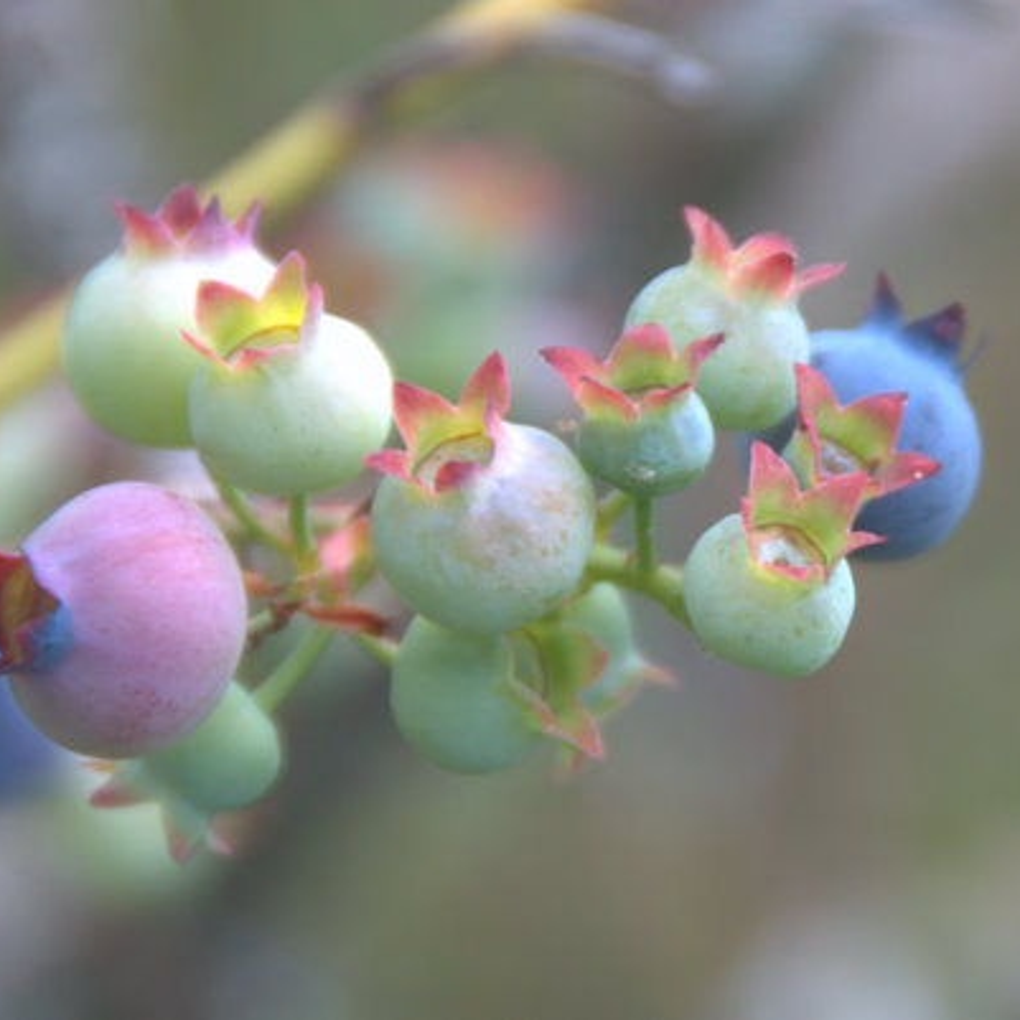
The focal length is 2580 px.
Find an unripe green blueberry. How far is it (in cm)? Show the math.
Position in the image: (479, 510)
Opposite edges: (436, 395), (515, 627)
Size in the image = sqrt((515 - 436)**2 + (627 - 395)**2) = 245 px
Actual size ~ 1.0 cm
Depth = focal length * actual size / size in the image = 2580 * 1.0 / 245 = 10.5 cm
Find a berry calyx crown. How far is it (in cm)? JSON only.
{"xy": [632, 372], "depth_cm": 11.1}
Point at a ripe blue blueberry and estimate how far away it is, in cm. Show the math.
Position in the image: (922, 415)
Opposite edges: (883, 275), (934, 545)
Size in the image = sqrt((934 - 883)**2 + (545 - 275)**2) = 275 px
Actual size ~ 1.3 cm
Depth = focal length * actual size / size in the image = 2580 * 1.3 / 275 = 12.2 cm
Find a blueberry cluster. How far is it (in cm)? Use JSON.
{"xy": [448, 510], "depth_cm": 10.8}
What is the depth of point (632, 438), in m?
0.109
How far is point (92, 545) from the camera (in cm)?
10.9
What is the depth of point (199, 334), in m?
0.115
